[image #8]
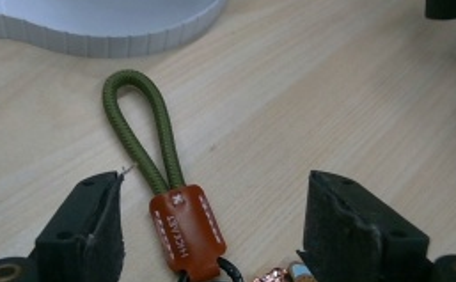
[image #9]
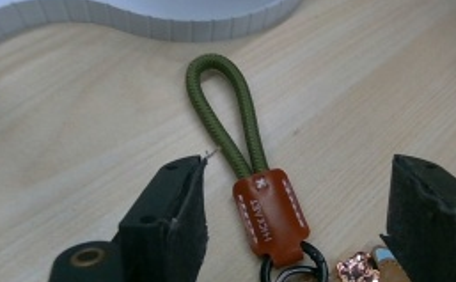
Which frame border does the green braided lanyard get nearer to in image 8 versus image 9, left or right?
Left

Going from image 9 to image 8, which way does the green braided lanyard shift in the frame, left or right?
Left

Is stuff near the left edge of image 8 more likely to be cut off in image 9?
No

